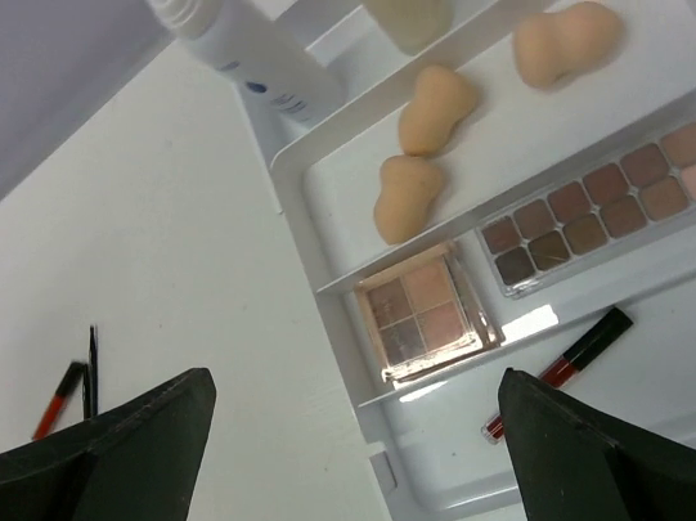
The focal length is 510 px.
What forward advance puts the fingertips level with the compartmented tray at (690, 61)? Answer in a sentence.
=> Ignoring sideways offset, the compartmented tray at (690, 61) is ahead of the fingertips along the gripper's pointing direction by 7.6 in.
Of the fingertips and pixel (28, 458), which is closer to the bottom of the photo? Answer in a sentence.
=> Pixel (28, 458) is nearer the bottom of the photo than the fingertips.
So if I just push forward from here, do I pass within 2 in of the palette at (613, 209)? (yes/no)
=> no
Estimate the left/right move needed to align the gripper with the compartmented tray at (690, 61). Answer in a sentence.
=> The side offset from the fingertips to the compartmented tray at (690, 61) works out to 7.0 in to the right.
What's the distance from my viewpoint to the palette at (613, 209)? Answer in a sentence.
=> The palette at (613, 209) lies at roughly 10.9 in from the camera.
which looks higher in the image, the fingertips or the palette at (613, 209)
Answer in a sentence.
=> The palette at (613, 209) is higher in the image.
